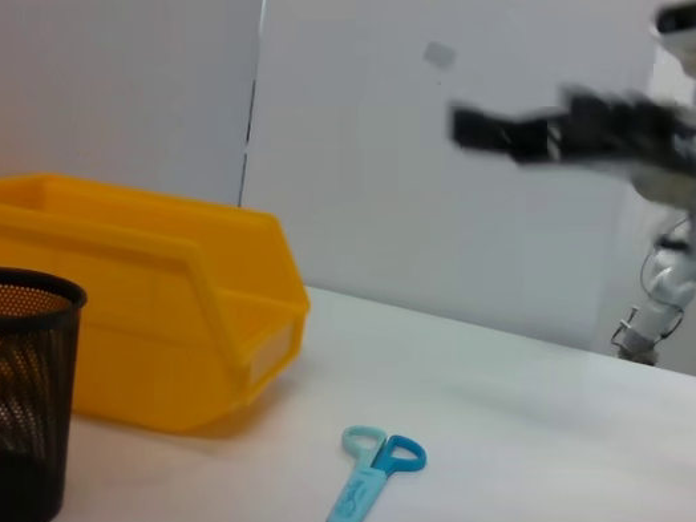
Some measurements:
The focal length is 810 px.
Measured from the camera, the farther of the point at <622, 444> and the yellow bin at <130, 322> is the point at <622, 444>.
In the depth comparison of the scissors at <369, 478> and the point at <346, 395>, the closer one is the scissors at <369, 478>.
From the viewpoint of this photo, the point at <275, 190> is 89.8 cm away.
In the comparison between the point at <338, 185> and the point at <537, 514>, the closer to the camera is the point at <537, 514>.
In this image, the depth of the point at <412, 267> is roughly 87.1 cm.
